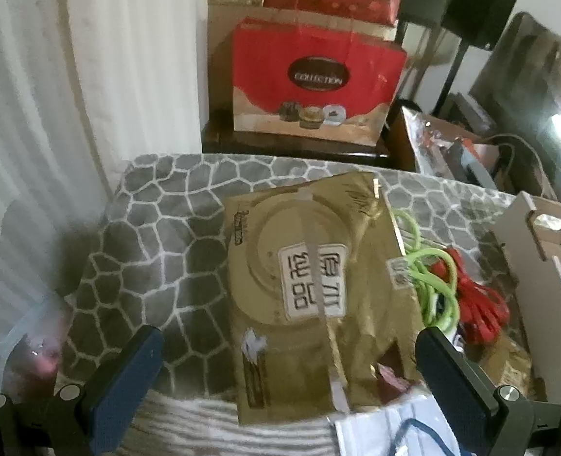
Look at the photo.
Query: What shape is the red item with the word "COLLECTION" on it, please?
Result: Roughly rectangular and boxy
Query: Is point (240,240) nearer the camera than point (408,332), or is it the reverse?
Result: Point (408,332)
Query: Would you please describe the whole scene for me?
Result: A shiny gold package with a pale label lies on a table surface with a grey, stone-like pattern, between two dark gripper fingers. Bright green and red stringy items and a smaller gold packet sit to its right. Behind the table are a red box and assorted clutter, with pale fabric hanging on the left.
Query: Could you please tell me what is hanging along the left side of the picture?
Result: It looks like a pale, whitish curtain hanging in folds.
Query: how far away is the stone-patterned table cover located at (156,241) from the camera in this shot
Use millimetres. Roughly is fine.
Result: 230 mm
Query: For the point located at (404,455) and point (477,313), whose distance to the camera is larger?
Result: Point (477,313)
